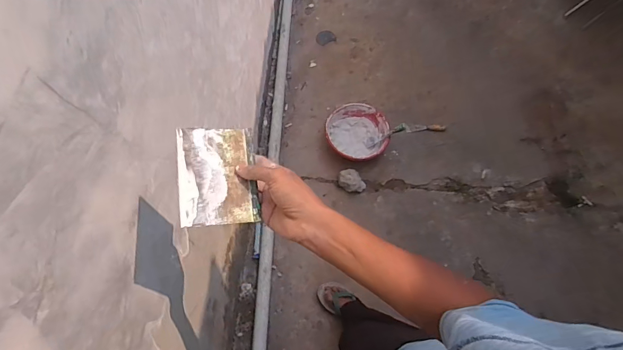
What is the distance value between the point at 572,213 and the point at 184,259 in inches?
55.94

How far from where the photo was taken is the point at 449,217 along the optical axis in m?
1.533

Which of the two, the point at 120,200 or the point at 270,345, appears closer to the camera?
the point at 120,200

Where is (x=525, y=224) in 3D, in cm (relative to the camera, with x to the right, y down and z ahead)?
(82.7, 19.2, 151.0)

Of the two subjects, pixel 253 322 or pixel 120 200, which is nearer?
pixel 120 200

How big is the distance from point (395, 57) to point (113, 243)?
5.351 feet

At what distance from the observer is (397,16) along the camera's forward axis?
2.000m

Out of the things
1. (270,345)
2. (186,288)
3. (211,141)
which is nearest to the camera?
(211,141)

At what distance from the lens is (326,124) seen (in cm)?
158.4

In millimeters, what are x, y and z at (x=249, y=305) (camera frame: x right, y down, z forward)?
(-217, 455, 1358)

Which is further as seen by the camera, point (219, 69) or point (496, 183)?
point (496, 183)

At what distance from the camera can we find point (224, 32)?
985 mm

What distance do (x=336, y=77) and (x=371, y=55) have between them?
0.704ft

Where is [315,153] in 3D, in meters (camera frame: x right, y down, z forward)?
(0.016, -0.088, 1.591)

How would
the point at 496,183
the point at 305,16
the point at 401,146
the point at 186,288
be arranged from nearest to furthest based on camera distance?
1. the point at 186,288
2. the point at 496,183
3. the point at 401,146
4. the point at 305,16

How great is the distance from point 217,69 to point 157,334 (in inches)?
23.33

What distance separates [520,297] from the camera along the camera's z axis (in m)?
1.463

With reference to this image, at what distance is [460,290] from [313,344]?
1.059 m

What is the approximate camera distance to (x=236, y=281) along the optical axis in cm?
137.6

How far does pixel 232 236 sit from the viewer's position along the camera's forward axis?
1.185 meters

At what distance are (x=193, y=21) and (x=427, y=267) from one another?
649 mm

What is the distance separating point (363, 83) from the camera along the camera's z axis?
174.1 cm

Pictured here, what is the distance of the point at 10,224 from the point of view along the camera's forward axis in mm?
346
